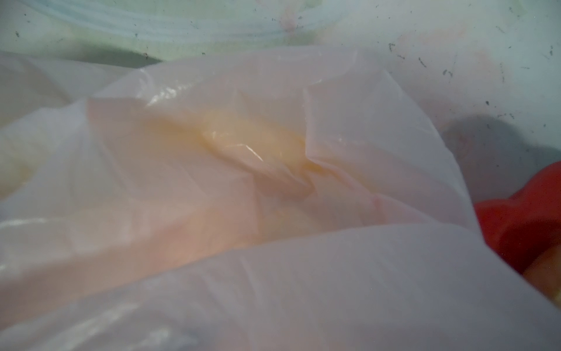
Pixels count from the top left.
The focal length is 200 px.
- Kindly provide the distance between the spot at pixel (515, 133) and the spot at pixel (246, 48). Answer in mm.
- around 249 millimetres
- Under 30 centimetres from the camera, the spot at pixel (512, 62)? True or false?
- true
